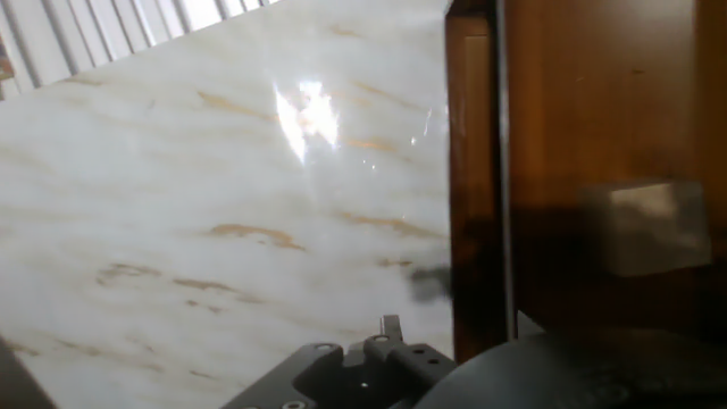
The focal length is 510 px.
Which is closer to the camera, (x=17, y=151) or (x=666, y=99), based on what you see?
(x=666, y=99)

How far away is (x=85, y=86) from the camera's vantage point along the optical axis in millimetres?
579

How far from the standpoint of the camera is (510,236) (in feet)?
1.060

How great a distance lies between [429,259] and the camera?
0.600 metres

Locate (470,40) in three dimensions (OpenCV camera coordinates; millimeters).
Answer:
(110, -182, 564)

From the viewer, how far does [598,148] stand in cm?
31.8

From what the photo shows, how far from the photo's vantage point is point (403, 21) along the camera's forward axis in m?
0.574

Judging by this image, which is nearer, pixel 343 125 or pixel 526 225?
pixel 526 225

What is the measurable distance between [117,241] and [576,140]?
1.669 ft

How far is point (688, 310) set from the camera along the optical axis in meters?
0.323

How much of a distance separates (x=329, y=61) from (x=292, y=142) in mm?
100

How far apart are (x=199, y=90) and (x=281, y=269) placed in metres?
0.224

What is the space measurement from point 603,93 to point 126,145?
0.499 m

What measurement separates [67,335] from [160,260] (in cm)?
14.3

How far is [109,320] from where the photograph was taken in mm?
603

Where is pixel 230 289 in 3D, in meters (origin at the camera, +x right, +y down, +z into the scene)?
(-0.165, 0.097, 0.601)

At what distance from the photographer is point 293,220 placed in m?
0.594

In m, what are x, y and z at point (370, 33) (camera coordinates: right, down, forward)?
(0.000, -0.193, 0.575)

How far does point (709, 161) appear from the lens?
0.319 meters

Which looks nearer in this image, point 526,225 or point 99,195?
point 526,225

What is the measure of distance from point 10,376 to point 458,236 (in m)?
0.554
